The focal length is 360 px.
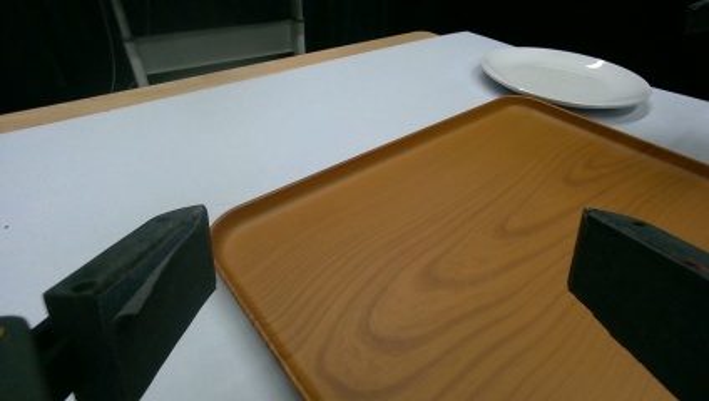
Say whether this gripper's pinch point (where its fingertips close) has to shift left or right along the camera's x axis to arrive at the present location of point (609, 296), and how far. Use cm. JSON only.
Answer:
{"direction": "right", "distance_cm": 4.4}

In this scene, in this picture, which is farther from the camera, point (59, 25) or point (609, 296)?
point (59, 25)

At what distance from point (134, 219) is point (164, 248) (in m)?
0.22

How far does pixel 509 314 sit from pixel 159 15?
172.2 cm

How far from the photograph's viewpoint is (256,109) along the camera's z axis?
392 millimetres

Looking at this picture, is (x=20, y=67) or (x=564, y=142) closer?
(x=564, y=142)

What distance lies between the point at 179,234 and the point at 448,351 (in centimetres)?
15.4

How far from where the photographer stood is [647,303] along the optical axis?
0.07 meters

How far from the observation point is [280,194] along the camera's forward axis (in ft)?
0.87

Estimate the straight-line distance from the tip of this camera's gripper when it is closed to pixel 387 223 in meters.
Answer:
0.14

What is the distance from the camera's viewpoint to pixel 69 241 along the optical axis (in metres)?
0.23

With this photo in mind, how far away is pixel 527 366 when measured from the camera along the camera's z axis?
0.590 ft

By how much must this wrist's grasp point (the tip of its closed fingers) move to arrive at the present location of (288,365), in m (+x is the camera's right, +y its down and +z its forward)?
(-0.042, 0.072, 0.061)

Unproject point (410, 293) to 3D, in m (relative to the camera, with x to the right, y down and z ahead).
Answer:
(0.032, 0.054, 0.211)

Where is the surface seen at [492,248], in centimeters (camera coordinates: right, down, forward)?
(9.2, 3.2, 24.2)

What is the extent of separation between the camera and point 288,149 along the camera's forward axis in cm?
33.2

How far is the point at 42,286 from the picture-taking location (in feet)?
0.68

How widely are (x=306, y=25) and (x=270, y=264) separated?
179.6cm

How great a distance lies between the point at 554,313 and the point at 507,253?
1.85 inches

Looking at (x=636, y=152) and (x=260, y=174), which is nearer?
(x=260, y=174)

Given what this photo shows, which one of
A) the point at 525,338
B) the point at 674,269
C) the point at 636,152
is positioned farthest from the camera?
the point at 636,152

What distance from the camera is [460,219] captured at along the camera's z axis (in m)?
0.26

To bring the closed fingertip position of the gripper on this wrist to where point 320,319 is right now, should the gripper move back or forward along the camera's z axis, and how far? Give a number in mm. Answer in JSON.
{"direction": "forward", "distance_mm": 82}

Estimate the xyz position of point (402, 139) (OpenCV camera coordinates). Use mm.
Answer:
(43, -55, 327)

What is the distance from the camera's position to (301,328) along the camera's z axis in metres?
0.19

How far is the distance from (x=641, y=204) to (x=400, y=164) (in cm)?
19.2

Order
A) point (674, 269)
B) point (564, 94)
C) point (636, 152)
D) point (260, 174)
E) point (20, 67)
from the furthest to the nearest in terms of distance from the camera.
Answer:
1. point (20, 67)
2. point (564, 94)
3. point (636, 152)
4. point (260, 174)
5. point (674, 269)
